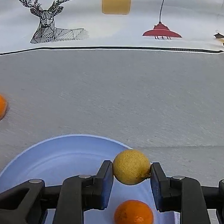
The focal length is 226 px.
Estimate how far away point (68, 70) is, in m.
0.362
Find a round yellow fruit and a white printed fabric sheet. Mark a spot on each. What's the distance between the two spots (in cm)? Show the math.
Round yellow fruit: pixel (131, 167), depth ≈ 13.6 cm
White printed fabric sheet: pixel (134, 2), depth ≈ 44.0 cm
Difference across the image ≈ 27.1 cm
Depth difference = 44.0 - 13.6 = 30.4 cm
Straight-line distance = √(difference across the image² + depth difference²) = √(27.1² + 30.4²) = 40.7 cm
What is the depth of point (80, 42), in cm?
41.5
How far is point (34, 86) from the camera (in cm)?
33.6
